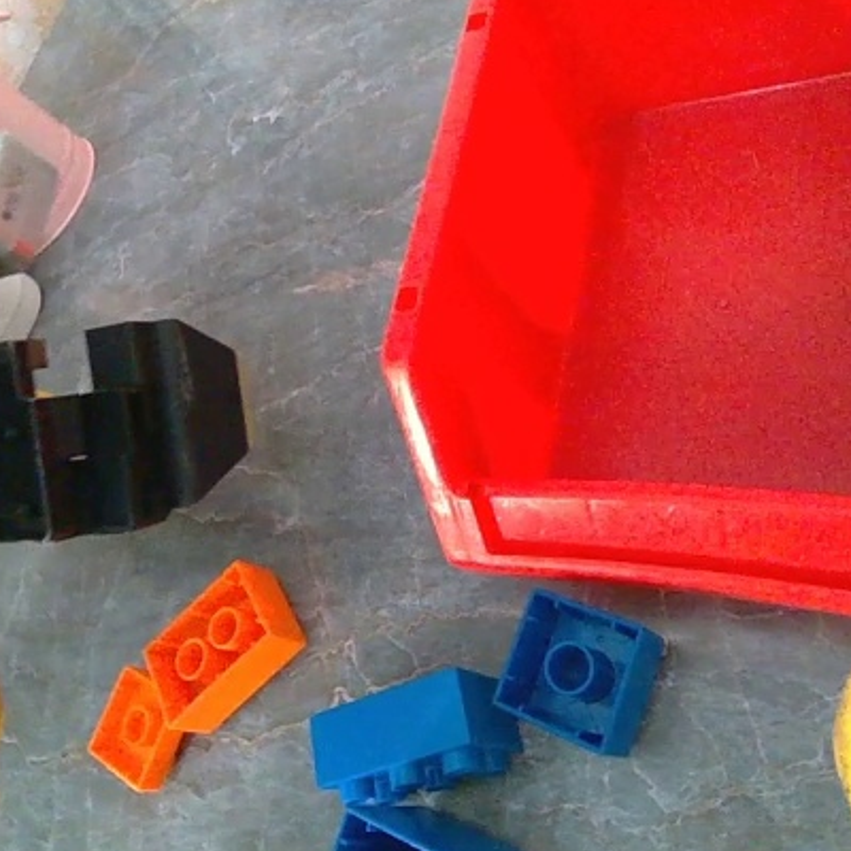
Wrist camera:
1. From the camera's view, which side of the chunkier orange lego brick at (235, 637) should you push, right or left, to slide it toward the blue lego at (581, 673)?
left
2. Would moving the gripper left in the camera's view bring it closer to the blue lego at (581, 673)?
no
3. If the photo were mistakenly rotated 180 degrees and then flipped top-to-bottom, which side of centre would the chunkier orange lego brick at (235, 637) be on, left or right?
right
